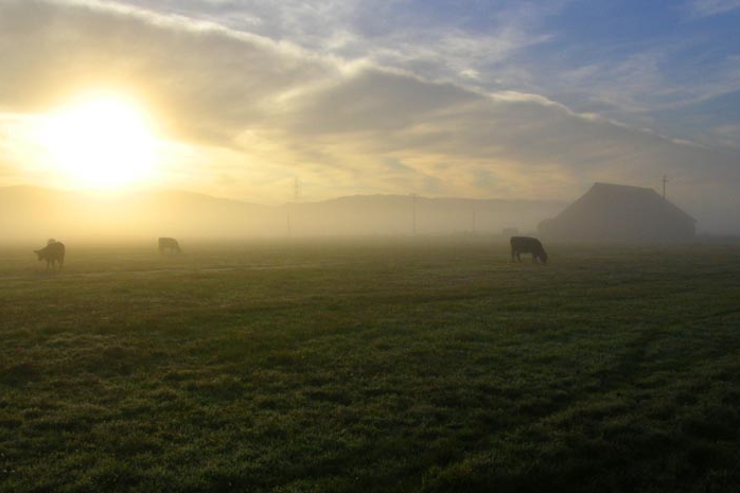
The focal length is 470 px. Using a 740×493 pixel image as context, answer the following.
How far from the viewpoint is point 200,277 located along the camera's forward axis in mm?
32953

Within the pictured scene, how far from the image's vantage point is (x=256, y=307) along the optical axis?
21.4 metres

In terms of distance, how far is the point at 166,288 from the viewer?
89.9ft

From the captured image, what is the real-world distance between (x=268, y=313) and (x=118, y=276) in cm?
1883

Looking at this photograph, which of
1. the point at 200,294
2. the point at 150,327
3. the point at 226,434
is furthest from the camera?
the point at 200,294

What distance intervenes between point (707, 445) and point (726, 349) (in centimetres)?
801

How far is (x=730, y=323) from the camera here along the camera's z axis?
17907 millimetres

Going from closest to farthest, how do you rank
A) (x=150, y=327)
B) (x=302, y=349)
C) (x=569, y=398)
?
(x=569, y=398)
(x=302, y=349)
(x=150, y=327)

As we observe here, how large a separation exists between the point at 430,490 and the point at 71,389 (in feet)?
29.5

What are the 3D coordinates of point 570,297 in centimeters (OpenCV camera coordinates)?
(1054, 269, 2482)

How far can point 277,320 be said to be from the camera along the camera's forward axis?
1896cm

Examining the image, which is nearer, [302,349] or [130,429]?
[130,429]

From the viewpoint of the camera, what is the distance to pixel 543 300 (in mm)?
23748

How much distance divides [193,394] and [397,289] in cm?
1747

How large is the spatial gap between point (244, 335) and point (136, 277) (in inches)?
804

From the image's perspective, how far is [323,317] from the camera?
19.3m

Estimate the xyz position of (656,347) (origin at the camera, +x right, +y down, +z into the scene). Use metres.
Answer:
(8.82, 3.11, 14.53)

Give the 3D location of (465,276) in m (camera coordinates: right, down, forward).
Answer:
(7.06, 2.21, 34.82)

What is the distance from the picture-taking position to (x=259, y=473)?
7287mm

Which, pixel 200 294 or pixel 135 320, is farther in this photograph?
pixel 200 294

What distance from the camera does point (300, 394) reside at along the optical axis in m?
10.7

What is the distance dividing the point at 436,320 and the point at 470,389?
26.1 ft

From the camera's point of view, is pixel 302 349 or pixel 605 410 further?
pixel 302 349
